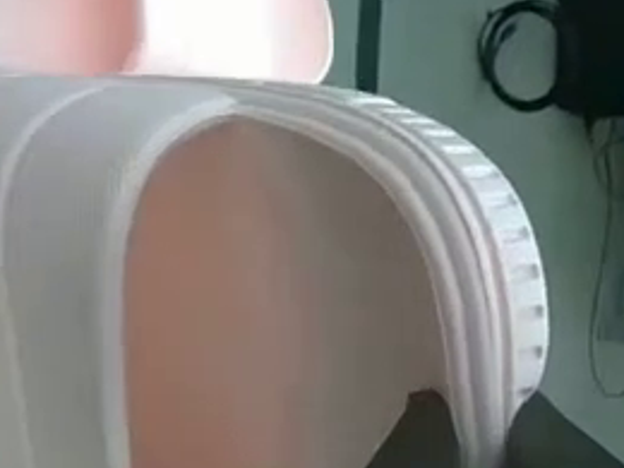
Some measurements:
The real-world distance between the spot at (x=294, y=392) and the spot at (x=423, y=183) is approximately 4.4 centimeters.
The real-world distance between the spot at (x=308, y=318) and the spot at (x=447, y=68) is approximately 202.1 centimeters.
The real-world distance between the spot at (x=373, y=51) and the spot at (x=478, y=260) is approximately 184.4 centimeters.
The distance from the camera to the spot at (x=423, y=183) is 9.9 centimeters.
